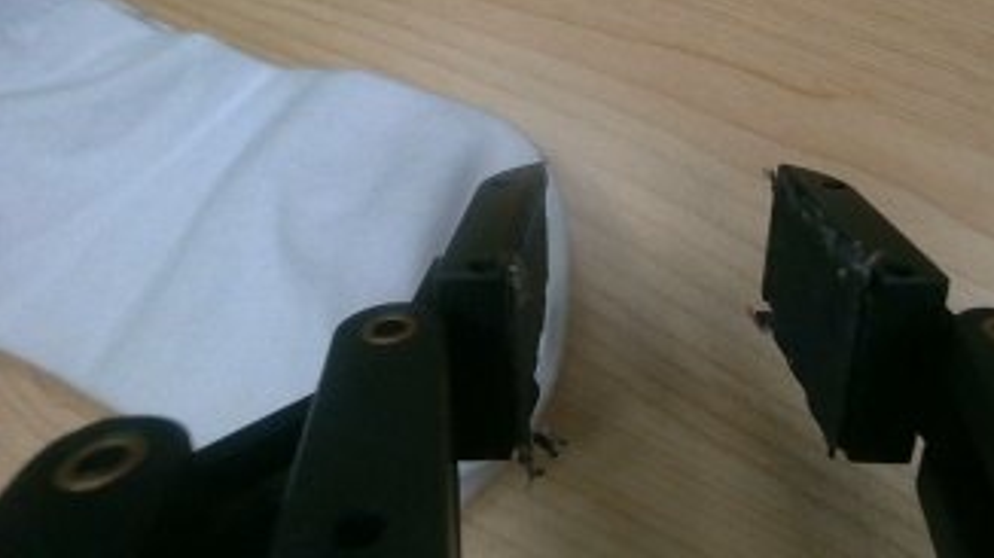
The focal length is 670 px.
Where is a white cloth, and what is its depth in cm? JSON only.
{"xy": [205, 199], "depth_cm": 15.2}
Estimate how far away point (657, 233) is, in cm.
14.6
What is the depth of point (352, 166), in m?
0.150
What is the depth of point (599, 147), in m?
0.156
